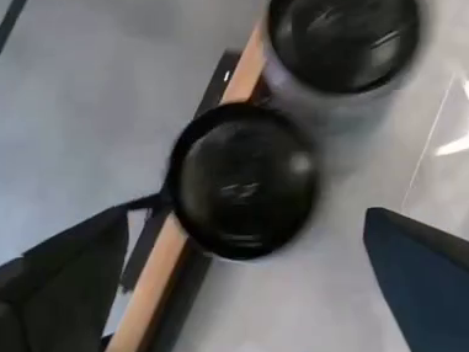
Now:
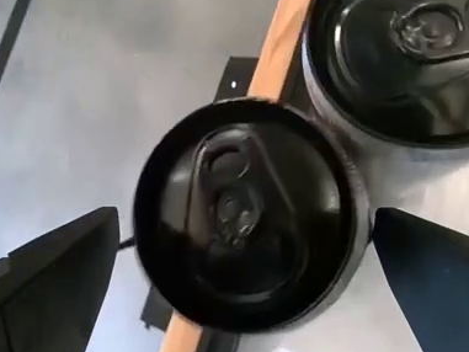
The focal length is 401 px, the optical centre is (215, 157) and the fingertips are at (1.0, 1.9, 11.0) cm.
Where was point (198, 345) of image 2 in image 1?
[158, 304]
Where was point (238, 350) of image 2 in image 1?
[188, 317]
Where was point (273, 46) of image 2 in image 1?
[255, 45]
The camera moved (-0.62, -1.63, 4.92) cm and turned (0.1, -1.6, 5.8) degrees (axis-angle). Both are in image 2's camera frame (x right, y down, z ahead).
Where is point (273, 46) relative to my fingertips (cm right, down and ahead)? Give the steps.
In image 1: (255, 45)
Lens distortion: small
Without the rotation = (255, 45) rotated by (-0.1, 1.6, -5.8) degrees = (255, 41)
Parallax in x = 255 - 273 = -18 px
Pixels from centre = 255 - 215 = 40 px
Depth = (focal length * move right - pixels from centre * move ahead) / parallax = (401 * (-0.62) - 40 * 4.92) / (-18) = (-248.62 - 196.8) / (-18) = -445.42 / (-18) = 24.7 cm
Right of the camera = (x - centre x) * depth / focal length = (273 - 215) * 24.7 / 401 = 3.6 cm
Down from the camera = (y - centre y) * depth / focal length = (46 - 157) * 24.7 / 401 = -6.8 cm
From the fingertips = (right, down, depth) - fingertips = (3.6, -6.8, 24.7) - (1.0, 1.9, 11.0) = (2.6, -8.7, 13.7) cm
Would closing now pinch that exact spot? no
